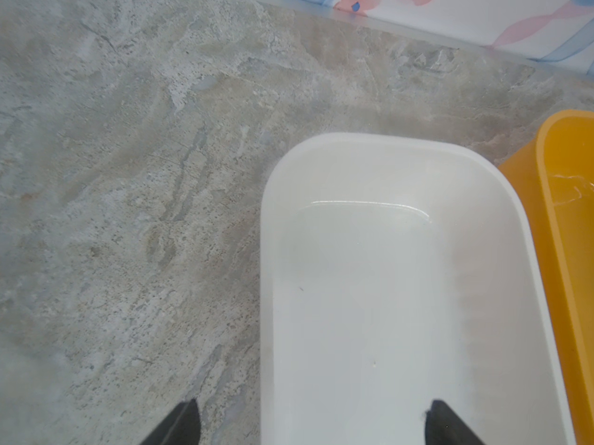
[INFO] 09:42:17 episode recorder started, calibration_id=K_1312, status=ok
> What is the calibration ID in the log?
K_1312
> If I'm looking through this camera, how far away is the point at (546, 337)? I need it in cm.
Roughly 15.4 centimetres
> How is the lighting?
Soft and fairly dim
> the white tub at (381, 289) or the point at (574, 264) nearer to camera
The white tub at (381, 289)
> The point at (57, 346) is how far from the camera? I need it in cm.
Roughly 18.3 centimetres
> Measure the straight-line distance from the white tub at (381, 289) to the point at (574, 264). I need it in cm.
Roughly 18.0 centimetres
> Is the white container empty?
Yes, the white container is empty.
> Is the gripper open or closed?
The gripper is open.
